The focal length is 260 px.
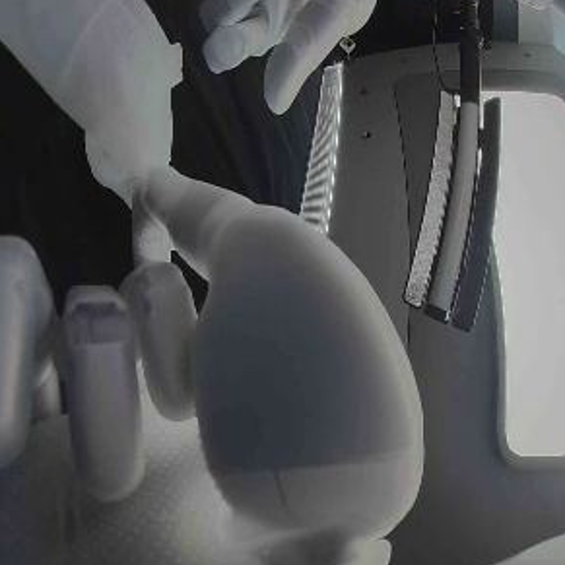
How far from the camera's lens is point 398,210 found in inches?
66.44

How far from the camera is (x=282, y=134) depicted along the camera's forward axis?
1.543 metres

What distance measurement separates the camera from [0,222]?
0.901ft

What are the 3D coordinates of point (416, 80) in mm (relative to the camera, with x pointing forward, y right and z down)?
(2061, 1335, -1417)

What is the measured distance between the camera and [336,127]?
2145mm

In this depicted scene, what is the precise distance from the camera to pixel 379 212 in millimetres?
1727

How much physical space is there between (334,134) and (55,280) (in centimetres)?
219.1

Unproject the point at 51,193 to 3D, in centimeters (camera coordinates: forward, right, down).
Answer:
(37.1, -45.7, -14.5)

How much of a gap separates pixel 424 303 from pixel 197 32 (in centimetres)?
100.5

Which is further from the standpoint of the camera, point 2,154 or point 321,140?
point 321,140

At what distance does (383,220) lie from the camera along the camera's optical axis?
169.9cm

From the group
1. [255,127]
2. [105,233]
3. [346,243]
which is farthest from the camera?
[346,243]

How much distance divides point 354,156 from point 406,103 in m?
0.685

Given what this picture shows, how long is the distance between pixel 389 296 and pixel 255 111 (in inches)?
43.27

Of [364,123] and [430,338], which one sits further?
[364,123]

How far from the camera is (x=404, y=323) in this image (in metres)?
1.426

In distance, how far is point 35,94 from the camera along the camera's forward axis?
0.303 meters

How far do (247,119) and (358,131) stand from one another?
1.262m

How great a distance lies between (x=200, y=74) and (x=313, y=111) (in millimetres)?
1552

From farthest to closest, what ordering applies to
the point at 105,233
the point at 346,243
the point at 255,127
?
the point at 346,243, the point at 255,127, the point at 105,233

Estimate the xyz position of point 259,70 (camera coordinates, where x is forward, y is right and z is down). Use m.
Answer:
(1.232, -0.076, -0.907)

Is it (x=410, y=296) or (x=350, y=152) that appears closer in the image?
(x=410, y=296)

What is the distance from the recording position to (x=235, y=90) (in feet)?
3.431
